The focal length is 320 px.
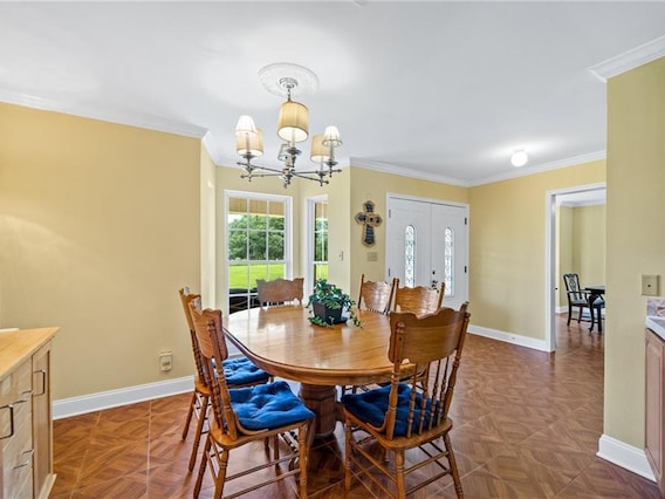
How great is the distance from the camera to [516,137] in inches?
128

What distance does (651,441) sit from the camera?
5.59 ft

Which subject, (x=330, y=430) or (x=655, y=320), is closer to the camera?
(x=655, y=320)

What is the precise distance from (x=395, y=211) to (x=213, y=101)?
277cm

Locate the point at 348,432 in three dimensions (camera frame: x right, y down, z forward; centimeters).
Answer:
(9, 99, 171)

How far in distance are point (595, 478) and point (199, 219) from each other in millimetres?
3547

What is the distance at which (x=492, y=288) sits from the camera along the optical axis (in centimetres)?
494

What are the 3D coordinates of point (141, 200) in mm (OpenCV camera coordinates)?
(-1703, -434, 2898)

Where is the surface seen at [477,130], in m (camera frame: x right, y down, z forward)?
(1.43, -1.17, 3.10)

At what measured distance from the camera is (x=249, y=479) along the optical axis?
186 cm

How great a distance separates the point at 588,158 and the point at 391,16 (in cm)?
357

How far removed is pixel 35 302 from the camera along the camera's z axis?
2541 millimetres

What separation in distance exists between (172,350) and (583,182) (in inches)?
197

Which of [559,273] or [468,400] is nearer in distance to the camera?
[468,400]

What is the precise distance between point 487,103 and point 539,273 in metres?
2.82

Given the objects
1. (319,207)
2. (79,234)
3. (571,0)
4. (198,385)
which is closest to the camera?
(571,0)

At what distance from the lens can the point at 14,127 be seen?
2.48 m

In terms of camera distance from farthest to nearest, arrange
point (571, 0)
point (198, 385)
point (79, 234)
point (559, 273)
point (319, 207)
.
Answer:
point (559, 273), point (319, 207), point (79, 234), point (198, 385), point (571, 0)

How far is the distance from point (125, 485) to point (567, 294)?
748 centimetres

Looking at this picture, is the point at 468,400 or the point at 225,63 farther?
the point at 468,400

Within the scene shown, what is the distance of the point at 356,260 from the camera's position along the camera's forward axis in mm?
4148

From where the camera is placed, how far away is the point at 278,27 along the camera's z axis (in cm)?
169

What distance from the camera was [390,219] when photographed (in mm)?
4476
